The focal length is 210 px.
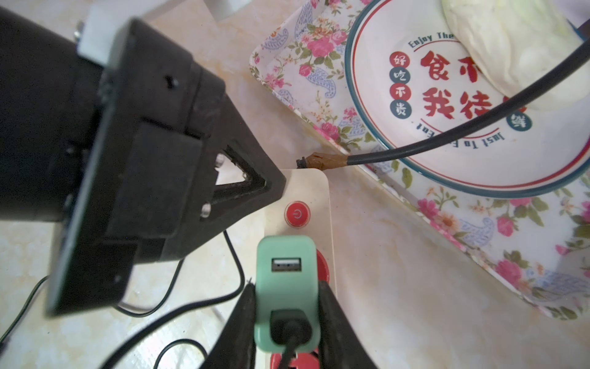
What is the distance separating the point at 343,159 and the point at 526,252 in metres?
0.15

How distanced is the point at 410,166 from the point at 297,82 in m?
0.12

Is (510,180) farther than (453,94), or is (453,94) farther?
(453,94)

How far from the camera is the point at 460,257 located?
0.16 m

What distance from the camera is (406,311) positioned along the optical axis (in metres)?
0.15

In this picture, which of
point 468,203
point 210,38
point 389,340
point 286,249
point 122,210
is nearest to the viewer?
point 122,210

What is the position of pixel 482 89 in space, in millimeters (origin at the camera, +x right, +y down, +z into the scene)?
(175, -73, 185)

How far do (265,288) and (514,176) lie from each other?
19.3 centimetres

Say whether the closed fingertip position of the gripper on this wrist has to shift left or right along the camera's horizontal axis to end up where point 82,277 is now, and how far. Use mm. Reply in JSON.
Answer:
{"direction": "left", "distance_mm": 48}

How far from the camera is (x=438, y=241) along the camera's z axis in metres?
0.16

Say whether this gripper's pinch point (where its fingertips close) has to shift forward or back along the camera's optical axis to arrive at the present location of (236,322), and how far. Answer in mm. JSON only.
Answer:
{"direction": "back", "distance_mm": 25}

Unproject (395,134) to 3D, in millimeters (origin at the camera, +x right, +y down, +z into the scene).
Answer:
(89, -33, 172)

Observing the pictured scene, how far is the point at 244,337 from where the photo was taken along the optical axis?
0.07 meters

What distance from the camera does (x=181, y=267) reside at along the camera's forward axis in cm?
16.4

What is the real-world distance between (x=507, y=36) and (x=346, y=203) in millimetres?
170

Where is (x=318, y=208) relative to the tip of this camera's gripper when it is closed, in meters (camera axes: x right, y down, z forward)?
(0.020, -0.031, 0.047)

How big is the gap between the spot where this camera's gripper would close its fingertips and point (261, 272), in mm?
17

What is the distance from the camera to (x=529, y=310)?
5.73 inches

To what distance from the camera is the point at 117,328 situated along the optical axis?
0.504 feet

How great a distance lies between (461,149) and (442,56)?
8.8 cm

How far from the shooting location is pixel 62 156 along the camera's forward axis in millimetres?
58

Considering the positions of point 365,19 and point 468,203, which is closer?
point 468,203

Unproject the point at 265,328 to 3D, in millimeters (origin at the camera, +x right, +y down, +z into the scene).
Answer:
(-9, 57, 83)

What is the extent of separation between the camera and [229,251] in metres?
0.17

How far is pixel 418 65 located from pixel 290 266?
208mm

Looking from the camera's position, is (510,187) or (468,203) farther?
(468,203)

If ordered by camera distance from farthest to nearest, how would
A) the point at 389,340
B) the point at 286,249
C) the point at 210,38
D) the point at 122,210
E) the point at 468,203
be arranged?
the point at 210,38 → the point at 468,203 → the point at 389,340 → the point at 286,249 → the point at 122,210
